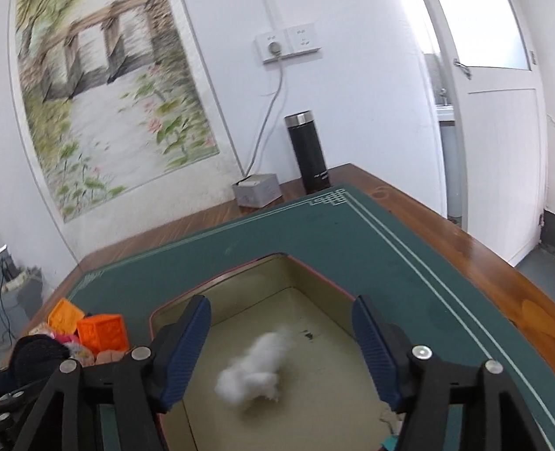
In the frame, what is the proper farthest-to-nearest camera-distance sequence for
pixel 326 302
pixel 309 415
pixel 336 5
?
pixel 336 5 → pixel 326 302 → pixel 309 415

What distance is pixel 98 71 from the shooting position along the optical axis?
601mm

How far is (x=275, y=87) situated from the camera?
27.37 inches

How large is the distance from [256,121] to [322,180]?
0.857ft

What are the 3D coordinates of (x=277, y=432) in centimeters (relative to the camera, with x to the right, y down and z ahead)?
(-0.1, 16.5, 16.9)

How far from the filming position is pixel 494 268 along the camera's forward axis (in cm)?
24.3

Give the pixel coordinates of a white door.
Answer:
(501, 105)

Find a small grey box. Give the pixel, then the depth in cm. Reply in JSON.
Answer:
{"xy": [258, 189], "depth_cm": 64.3}

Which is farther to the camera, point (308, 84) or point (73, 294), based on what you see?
point (308, 84)

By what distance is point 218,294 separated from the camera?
0.305 meters

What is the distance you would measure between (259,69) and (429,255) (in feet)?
2.130

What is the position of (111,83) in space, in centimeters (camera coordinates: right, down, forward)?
(-51.0, -43.8, 62.5)

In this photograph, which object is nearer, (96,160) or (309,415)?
(309,415)

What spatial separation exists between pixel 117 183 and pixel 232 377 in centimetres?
75.2

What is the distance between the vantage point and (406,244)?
1.133 ft

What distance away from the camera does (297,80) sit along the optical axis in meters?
0.691

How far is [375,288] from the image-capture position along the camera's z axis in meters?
0.290

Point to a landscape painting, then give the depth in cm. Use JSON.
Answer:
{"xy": [111, 75], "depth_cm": 61.6}

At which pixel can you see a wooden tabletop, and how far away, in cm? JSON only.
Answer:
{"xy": [503, 267], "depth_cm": 23.7}

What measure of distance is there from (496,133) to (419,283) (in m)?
0.864

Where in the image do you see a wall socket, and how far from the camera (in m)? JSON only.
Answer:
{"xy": [288, 44], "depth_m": 0.617}

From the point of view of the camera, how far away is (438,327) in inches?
8.31

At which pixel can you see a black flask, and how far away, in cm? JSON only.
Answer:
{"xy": [308, 158], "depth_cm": 63.0}
